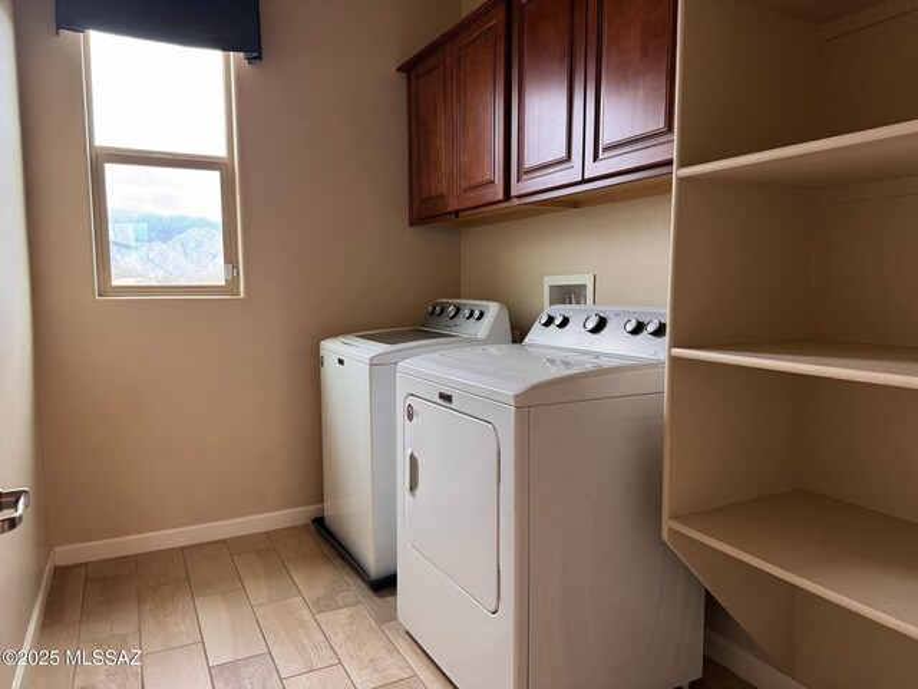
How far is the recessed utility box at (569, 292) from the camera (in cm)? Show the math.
Edges: (543, 290), (594, 289)
True span ≈ 20.8 cm
Span in the image = √((594 − 543)² + (290 − 289)²) = 51 px
Focal length ≈ 610 px
Distance from the camera = focal length × true span ÷ span in the image = 610 × 20.8 ÷ 51 = 248.8 cm
